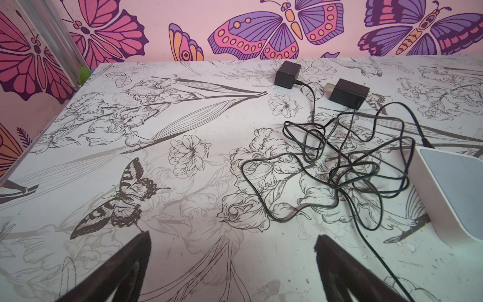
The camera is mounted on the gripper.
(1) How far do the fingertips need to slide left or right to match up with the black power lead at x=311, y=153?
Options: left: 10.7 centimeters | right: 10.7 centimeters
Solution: right: 10.7 centimeters
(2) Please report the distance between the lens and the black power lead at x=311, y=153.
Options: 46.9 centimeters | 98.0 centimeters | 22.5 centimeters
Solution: 22.5 centimeters
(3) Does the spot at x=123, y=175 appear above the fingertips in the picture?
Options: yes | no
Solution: yes
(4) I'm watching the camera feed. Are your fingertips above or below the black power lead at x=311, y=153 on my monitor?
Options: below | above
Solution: below
